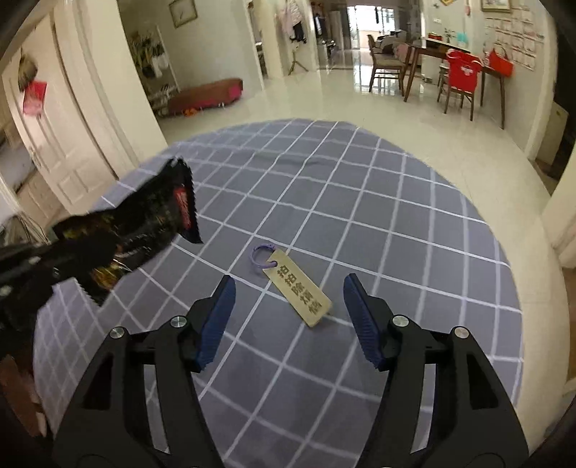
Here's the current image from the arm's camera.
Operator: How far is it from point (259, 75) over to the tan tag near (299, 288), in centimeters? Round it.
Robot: 334 centimeters
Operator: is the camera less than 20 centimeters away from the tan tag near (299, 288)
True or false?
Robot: true
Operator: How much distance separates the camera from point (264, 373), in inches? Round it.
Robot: 4 inches
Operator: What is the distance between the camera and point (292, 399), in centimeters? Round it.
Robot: 9 centimeters
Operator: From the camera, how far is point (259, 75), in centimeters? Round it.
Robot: 266 centimeters
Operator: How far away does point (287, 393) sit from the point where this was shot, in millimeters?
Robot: 93 millimeters
